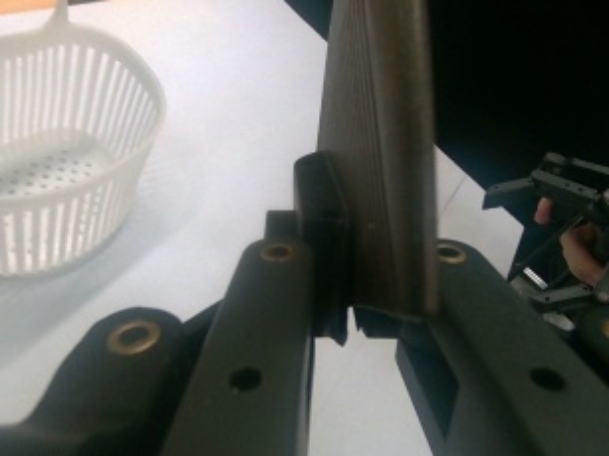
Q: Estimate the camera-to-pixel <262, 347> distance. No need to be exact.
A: 0.06 meters
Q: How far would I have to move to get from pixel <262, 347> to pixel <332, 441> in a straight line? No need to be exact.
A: 0.27 meters
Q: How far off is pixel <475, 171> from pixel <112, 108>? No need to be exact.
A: 0.55 meters
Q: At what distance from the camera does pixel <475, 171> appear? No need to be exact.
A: 0.67 meters
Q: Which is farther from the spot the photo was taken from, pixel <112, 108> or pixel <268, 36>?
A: pixel <268, 36>
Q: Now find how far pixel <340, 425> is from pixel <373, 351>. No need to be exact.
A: 0.07 meters
